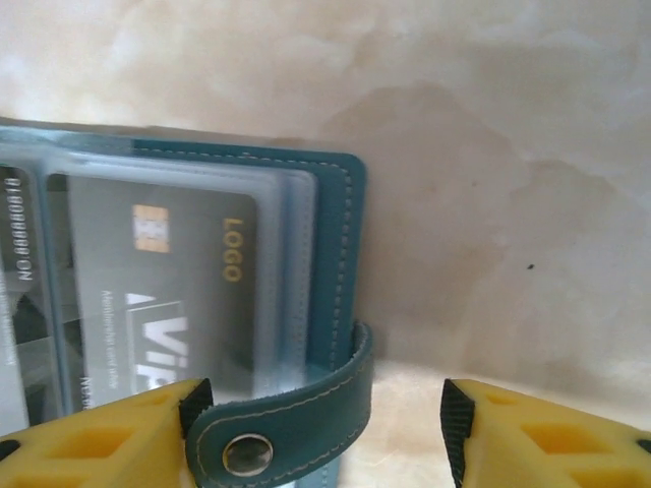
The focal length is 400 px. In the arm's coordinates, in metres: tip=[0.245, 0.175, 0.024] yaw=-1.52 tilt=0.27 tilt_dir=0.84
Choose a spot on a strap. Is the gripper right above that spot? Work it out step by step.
Strap: pixel (299, 429)
Going straight down, the gripper lands at: (328, 399)
Gap right in the image ≈ -0.003 m
Gap up in the image ≈ 0.003 m
Image right, in the arm's axes = (cos(yaw), sin(yaw)) = (cos(-1.52), sin(-1.52)) = (0.051, -0.999)
Image up, in the arm's axes = (-sin(yaw), cos(yaw)) = (0.999, 0.051)
Move = gap right · image right + gap up · image up = -0.003 · (0.051, -0.999) + 0.003 · (0.999, 0.051) = (0.003, 0.003) m
New position = tip + move = (0.245, 0.175) + (0.003, 0.003) = (0.248, 0.178) m
Length of the move = √(0.003² + 0.003²) = 0.004 m
Lined up (within 0.02 m)? 0.004 < 0.02, so yes
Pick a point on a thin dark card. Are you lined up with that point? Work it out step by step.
Thin dark card: pixel (164, 254)
Going straight down, the gripper lands at: (328, 399)
Gap right in the image ≈ -0.040 m
Gap up in the image ≈ 0.032 m
Image right, in the arm's axes = (cos(yaw), sin(yaw)) = (cos(-1.52), sin(-1.52)) = (0.051, -0.999)
Image up, in the arm's axes = (-sin(yaw), cos(yaw)) = (0.999, 0.051)
Move = gap right · image right + gap up · image up = -0.040 · (0.051, -0.999) + 0.032 · (0.999, 0.051) = (0.030, 0.042) m
New position = tip + move = (0.245, 0.175) + (0.030, 0.042) = (0.275, 0.217) m
Length of the move = √(0.030² + 0.042²) = 0.052 m
Lined up (within 0.02 m)? 0.052 ≥ 0.02, so no
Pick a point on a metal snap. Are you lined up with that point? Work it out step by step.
Metal snap: pixel (247, 454)
Going straight down, the gripper lands at: (328, 399)
Gap right in the image ≈ -0.012 m
Gap up in the image ≈ 0.001 m
Image right, in the arm's axes = (cos(yaw), sin(yaw)) = (cos(-1.52), sin(-1.52)) = (0.051, -0.999)
Image up, in the arm's axes = (-sin(yaw), cos(yaw)) = (0.999, 0.051)
Move = gap right · image right + gap up · image up = -0.012 · (0.051, -0.999) + 0.001 · (0.999, 0.051) = (0.000, 0.012) m
New position = tip + move = (0.245, 0.175) + (0.000, 0.012) = (0.245, 0.187) m
Length of the move = √(0.000² + 0.012²) = 0.012 m
Lined up (within 0.02 m)? 0.012 < 0.02, so yes
